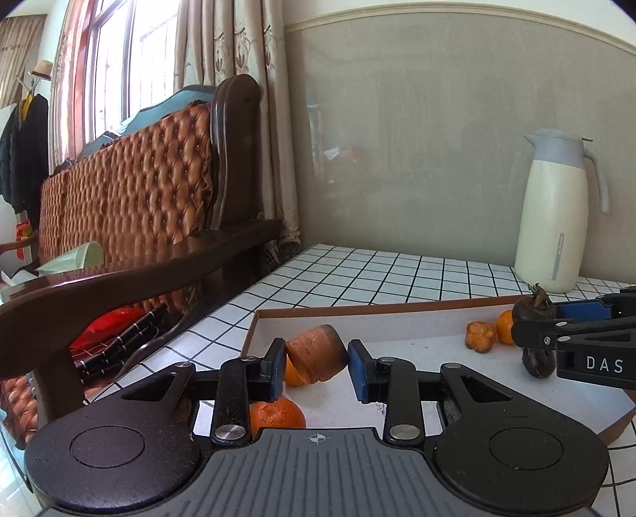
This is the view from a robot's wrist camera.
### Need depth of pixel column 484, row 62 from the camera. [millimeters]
412 mm

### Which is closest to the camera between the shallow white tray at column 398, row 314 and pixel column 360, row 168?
the shallow white tray at column 398, row 314

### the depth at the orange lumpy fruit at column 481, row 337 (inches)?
10.9 in

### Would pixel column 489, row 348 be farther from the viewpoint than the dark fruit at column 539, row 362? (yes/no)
yes

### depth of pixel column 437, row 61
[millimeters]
455 mm

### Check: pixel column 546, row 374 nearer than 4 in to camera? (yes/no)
no

